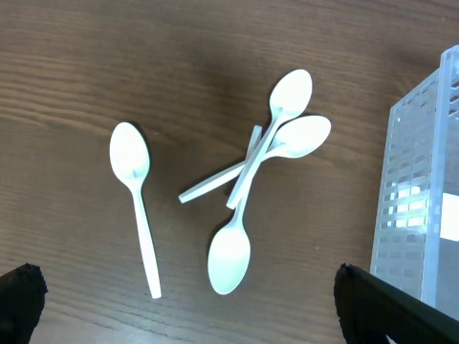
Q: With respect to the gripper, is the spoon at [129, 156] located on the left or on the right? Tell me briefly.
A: To grasp the spoon at [129, 156], the jaws have to slide left.
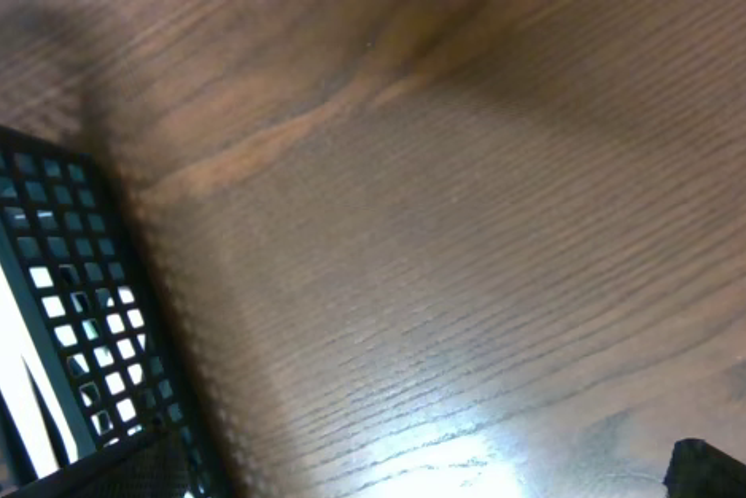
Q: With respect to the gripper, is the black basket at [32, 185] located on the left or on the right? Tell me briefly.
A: To grasp the black basket at [32, 185], the jaws have to slide left.
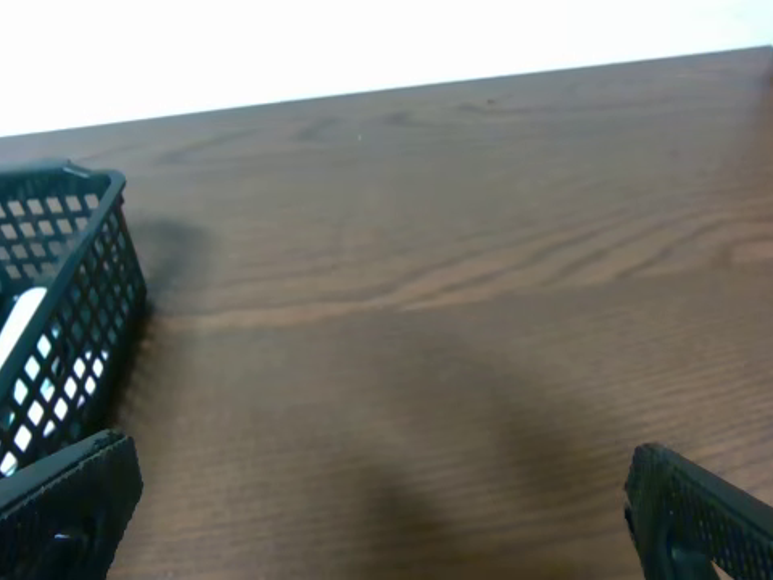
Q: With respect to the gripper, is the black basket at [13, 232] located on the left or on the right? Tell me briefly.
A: To grasp the black basket at [13, 232], the jaws have to slide left.
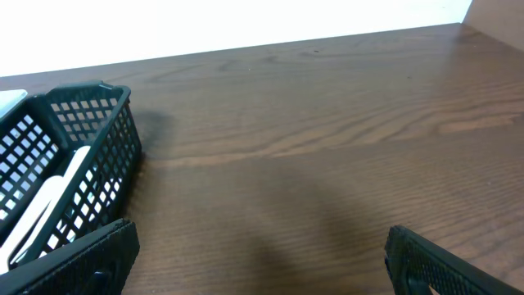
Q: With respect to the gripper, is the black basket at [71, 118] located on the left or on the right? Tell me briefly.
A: To grasp the black basket at [71, 118], the jaws have to slide left.
